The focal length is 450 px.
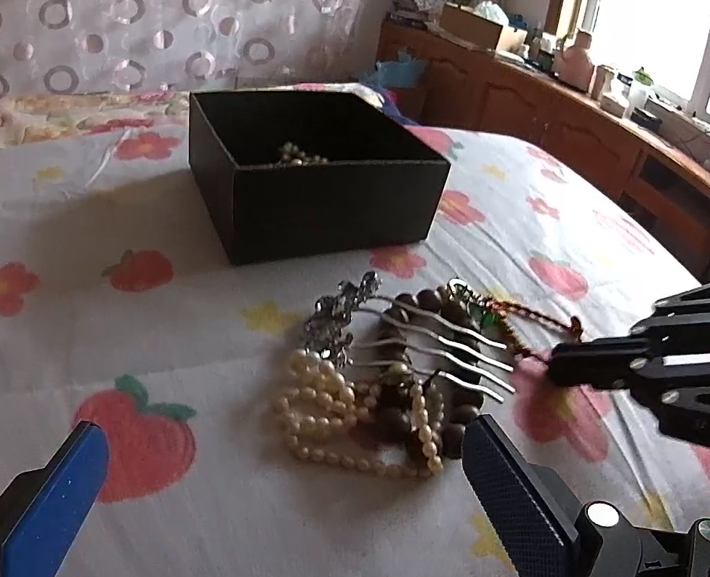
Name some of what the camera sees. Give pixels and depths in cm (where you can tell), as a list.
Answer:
- pearl strand (324, 406)
- black open box (324, 174): 21.4 cm
- wooden cabinet (578, 123): 131.4 cm

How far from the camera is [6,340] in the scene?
15.6cm

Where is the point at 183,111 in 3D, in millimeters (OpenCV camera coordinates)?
(-465, -502, 1118)

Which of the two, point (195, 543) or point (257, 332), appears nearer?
point (195, 543)

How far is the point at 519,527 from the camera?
0.258 ft

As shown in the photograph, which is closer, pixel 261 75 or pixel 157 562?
pixel 157 562

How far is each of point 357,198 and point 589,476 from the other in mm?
181

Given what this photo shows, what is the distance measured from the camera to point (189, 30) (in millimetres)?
1683

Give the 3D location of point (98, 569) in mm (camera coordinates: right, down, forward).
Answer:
(-76, 89, 102)

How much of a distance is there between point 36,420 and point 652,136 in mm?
1642

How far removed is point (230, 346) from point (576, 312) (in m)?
0.21

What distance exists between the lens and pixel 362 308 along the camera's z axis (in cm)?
21.3

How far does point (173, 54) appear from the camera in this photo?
1724mm

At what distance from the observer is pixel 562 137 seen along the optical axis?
1.38 m

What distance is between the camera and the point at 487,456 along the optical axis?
98 millimetres

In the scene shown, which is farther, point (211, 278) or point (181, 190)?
point (181, 190)

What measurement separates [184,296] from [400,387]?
0.364 feet

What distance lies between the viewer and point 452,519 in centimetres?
14.6
